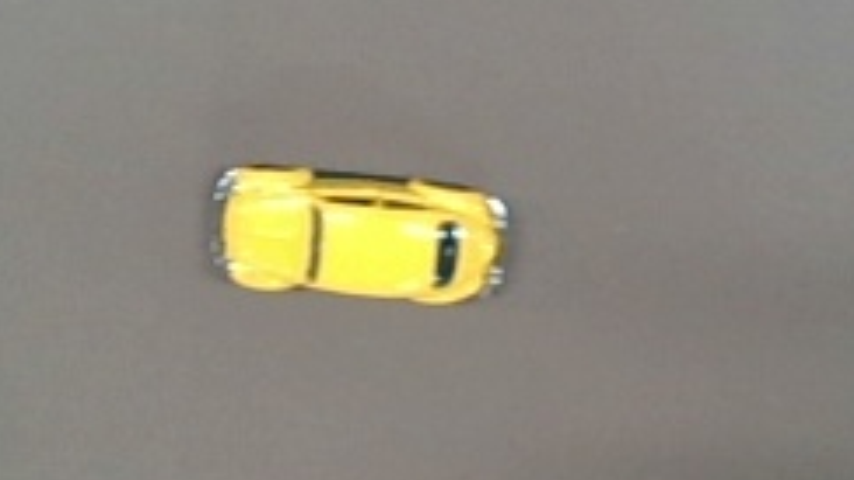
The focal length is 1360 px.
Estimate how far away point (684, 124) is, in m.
0.52
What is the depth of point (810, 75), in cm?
51.7
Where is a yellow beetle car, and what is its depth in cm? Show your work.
Position in the image: (295, 229)
Edges: (210, 223), (507, 248)
Size in the image = √((507 - 210)² + (248 - 223)²) = 298 px
True size ≈ 11.3 cm
Distance from the camera = focal length × true size / size in the image = 1360 × 11.3 / 298 = 51.6 cm
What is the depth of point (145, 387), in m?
0.55
